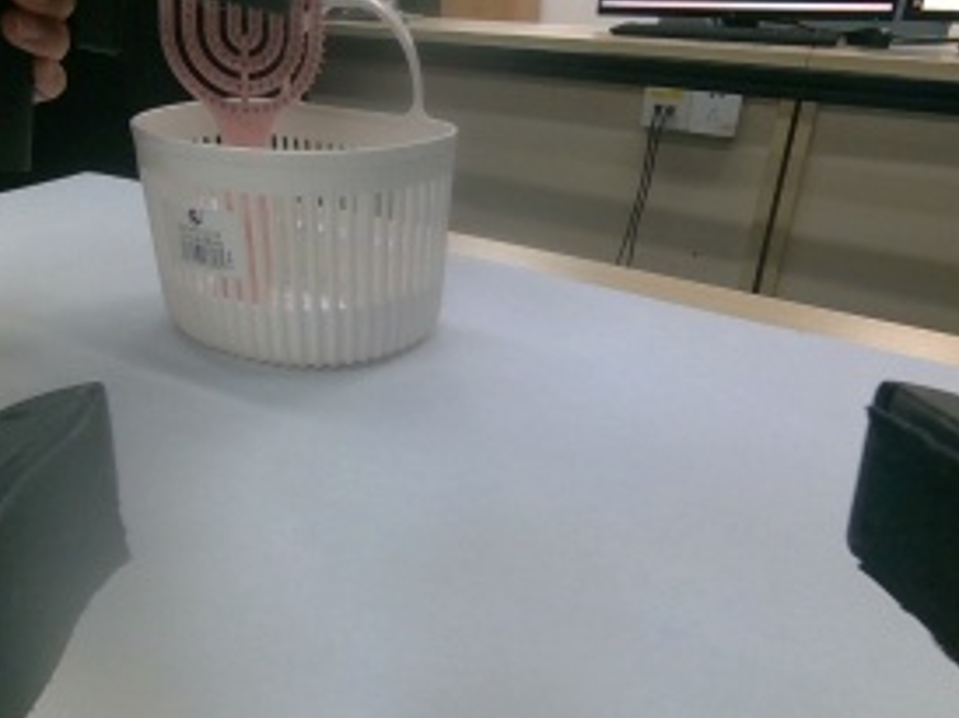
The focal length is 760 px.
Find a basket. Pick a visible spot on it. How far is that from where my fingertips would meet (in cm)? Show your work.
Where the fingertips would meet: at (474, 413), depth ~ 11.2 cm
Basket: at (299, 253), depth ~ 32.0 cm
Forward = object depth - fingertip depth = 32.0 - 11.2 = 20.8 cm
Right of the fingertips ~ -5.7 cm
Down from the fingertips ~ -5.2 cm
Distance = sqrt(forward**2 + right**2 + down**2) = sqrt(20.8**2 + (-5.7)**2 + (-5.2)**2) = 22.2 cm
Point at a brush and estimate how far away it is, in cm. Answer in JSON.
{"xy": [246, 26], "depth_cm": 33.5}
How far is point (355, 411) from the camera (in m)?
0.317
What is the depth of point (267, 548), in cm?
24.1
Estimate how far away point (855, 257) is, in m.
1.359
